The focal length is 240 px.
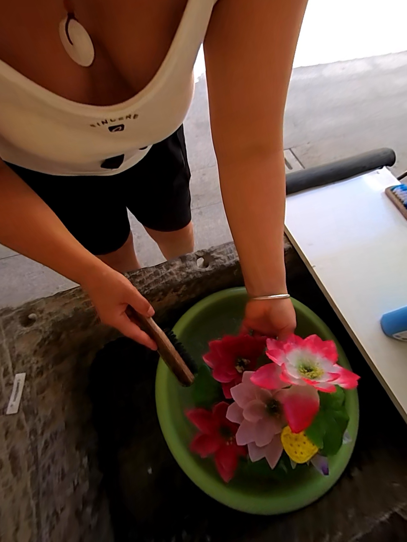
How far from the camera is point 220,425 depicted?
0.406 meters

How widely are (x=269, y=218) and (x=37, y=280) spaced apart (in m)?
1.179

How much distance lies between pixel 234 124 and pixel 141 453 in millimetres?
630

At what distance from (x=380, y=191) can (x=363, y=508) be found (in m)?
0.632

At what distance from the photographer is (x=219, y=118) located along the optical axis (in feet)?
1.005

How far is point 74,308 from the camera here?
44.5 centimetres

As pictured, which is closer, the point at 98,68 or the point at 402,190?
the point at 98,68

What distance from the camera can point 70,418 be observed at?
0.441 meters

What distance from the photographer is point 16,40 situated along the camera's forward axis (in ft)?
0.579

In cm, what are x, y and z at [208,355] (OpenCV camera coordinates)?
(0.9, 15.4, 42.9)

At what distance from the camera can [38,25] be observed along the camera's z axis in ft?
0.579

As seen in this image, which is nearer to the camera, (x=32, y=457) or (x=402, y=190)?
(x=32, y=457)

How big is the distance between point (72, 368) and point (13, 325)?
0.466 feet

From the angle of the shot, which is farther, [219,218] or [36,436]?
[219,218]

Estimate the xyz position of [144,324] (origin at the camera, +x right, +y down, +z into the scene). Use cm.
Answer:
(-9.4, 8.5, 37.8)

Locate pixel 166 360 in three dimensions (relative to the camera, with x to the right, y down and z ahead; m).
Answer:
(-0.060, 0.146, 0.384)

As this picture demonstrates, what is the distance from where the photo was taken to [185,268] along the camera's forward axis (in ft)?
1.605

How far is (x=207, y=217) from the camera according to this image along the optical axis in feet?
4.379

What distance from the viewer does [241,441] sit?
335 mm

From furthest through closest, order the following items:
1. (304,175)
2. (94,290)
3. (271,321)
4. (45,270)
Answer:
1. (45,270)
2. (304,175)
3. (271,321)
4. (94,290)

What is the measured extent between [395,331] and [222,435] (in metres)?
0.350

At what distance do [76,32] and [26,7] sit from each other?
0.047 meters

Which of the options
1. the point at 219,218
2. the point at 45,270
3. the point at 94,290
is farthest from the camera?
the point at 219,218
